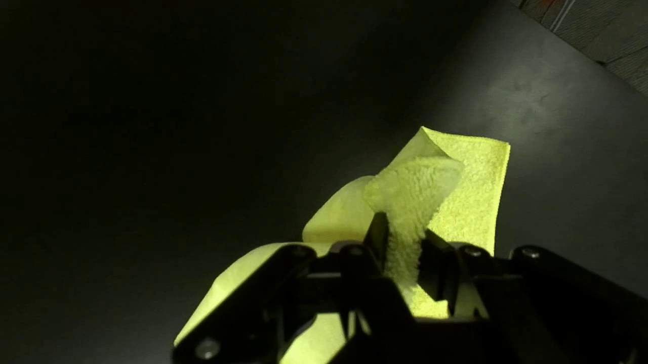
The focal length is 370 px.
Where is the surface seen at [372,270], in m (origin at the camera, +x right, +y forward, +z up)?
(0.014, 0.112, -0.026)

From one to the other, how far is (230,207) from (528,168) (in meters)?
0.289

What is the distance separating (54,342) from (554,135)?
0.523m

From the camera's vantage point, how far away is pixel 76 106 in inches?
16.76

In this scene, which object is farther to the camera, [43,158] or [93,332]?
[43,158]

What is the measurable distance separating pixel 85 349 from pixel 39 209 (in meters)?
0.159

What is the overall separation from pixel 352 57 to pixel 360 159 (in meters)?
0.115

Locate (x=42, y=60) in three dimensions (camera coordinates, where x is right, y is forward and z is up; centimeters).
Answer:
(-34.0, 44.6, 14.8)

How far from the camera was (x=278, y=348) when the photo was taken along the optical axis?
100 millimetres

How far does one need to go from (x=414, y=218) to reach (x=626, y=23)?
1.540 meters

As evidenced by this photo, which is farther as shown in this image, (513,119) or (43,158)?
(43,158)

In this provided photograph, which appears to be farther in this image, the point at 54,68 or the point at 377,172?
the point at 54,68

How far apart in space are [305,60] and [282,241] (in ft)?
0.646

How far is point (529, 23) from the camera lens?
1.266 ft

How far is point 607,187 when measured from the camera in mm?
337

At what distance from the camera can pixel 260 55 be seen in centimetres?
41.3

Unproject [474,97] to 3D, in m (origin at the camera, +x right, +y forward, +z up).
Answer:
(0.149, 0.372, 0.087)

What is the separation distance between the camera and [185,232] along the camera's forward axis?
371 millimetres

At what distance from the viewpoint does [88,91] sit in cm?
42.9

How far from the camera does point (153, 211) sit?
0.382 meters

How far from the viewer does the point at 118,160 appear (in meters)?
0.403
